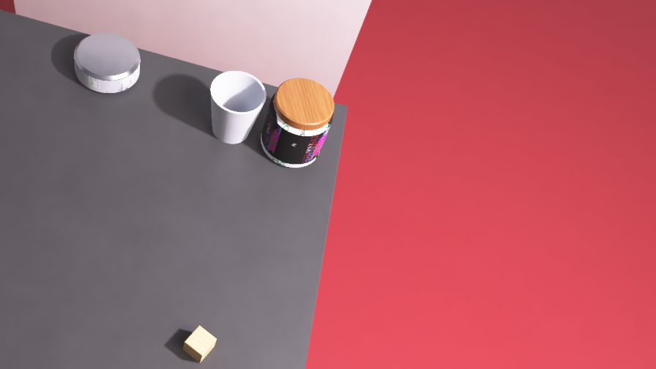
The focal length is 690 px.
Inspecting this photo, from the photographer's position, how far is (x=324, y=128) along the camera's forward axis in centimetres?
89.0

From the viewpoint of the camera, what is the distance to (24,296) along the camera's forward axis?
75.8 cm

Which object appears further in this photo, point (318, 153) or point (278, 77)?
point (278, 77)

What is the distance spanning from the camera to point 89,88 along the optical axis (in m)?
0.931

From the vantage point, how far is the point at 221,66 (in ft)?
4.413

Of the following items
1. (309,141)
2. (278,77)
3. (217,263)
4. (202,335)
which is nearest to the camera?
(202,335)

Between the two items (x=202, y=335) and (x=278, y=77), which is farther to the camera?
(x=278, y=77)

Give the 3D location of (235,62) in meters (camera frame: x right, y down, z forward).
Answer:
(-0.179, -0.236, 1.332)

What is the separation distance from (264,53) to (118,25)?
10.99 inches

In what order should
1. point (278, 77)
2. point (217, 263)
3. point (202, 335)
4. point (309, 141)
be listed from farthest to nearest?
point (278, 77) → point (309, 141) → point (217, 263) → point (202, 335)

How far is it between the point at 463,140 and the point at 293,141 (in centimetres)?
136.3

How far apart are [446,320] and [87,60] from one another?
1.204 metres

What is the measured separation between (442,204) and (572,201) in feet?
1.467

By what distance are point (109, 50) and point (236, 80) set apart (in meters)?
0.180

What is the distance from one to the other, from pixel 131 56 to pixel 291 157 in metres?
0.258

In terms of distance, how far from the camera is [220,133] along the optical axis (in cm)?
92.3

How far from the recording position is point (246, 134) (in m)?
0.932

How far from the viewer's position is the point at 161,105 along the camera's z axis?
0.946m

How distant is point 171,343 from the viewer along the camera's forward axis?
77.0 cm

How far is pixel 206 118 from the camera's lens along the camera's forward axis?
3.122ft

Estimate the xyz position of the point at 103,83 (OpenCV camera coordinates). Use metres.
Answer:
(-0.296, -0.134, 0.911)

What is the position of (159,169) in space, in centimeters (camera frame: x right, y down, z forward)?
(-21.7, -1.9, 88.9)
